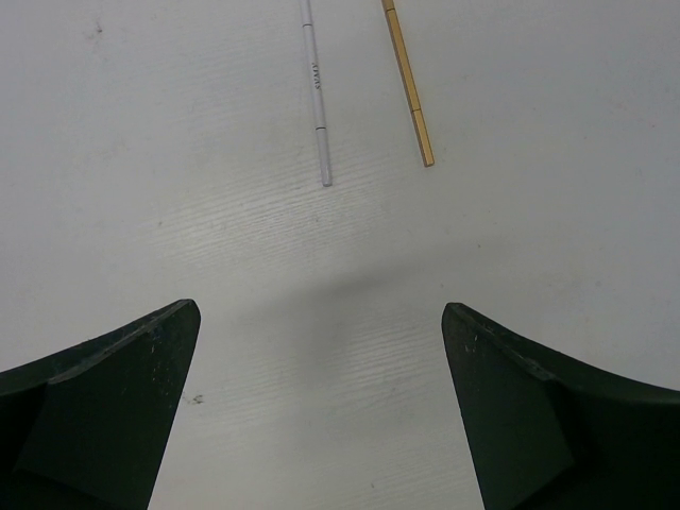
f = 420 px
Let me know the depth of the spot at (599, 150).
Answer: 299 mm.
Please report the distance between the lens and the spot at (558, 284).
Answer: About 301 mm.
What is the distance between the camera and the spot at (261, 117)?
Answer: The spot at (261, 117) sits about 294 mm away.
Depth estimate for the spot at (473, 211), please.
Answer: Close to 299 mm.
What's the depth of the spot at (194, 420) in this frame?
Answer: I'd estimate 300 mm.
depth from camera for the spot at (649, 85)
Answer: 298 mm or so.
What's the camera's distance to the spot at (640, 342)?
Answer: 303 mm from the camera.
